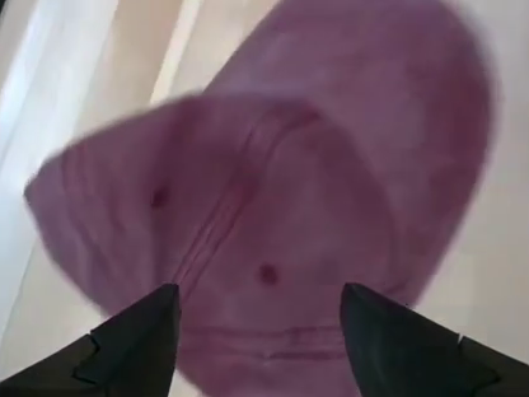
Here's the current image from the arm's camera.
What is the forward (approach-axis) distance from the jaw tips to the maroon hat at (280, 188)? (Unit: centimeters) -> The axial distance from the jaws to the maroon hat at (280, 188) is 9.7 centimeters.
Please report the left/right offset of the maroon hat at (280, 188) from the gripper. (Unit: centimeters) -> The lateral offset of the maroon hat at (280, 188) from the gripper fingertips is 1.5 centimeters right.
